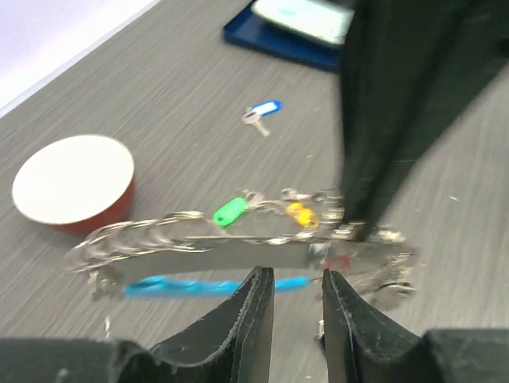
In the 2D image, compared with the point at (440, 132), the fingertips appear lower.
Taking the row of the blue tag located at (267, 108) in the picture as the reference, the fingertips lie below it.
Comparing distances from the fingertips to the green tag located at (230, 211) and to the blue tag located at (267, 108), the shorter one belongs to the green tag.
